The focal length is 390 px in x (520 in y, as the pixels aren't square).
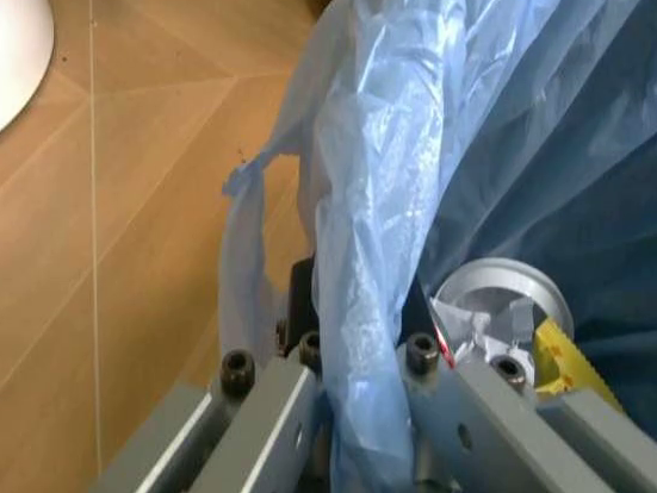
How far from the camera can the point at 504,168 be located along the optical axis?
21.2 centimetres

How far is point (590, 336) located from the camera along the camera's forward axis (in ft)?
0.79

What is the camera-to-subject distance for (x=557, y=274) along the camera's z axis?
0.24m

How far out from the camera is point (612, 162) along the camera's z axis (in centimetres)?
19.3

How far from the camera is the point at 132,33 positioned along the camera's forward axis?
57.1 cm

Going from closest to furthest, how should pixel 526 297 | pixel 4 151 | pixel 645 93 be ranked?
1. pixel 645 93
2. pixel 526 297
3. pixel 4 151

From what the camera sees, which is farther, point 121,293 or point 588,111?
point 121,293

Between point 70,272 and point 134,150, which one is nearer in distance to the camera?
point 70,272

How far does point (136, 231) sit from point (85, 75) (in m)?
0.21

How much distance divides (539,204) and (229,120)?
431mm

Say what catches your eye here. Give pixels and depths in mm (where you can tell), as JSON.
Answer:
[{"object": "yellow wrapper", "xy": [562, 355], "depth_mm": 216}, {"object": "white disc", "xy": [490, 303], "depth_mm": 240}, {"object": "blue bag", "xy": [376, 225]}]

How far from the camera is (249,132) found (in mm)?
545

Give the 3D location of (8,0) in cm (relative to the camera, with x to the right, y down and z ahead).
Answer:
(-37.3, -21.5, 43.6)

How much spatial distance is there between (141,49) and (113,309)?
0.31 m

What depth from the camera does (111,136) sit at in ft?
1.65

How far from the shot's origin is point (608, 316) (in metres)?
0.23

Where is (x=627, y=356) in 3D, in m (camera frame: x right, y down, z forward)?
(0.169, 0.047, 0.223)

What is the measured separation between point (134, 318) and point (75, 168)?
17.7cm
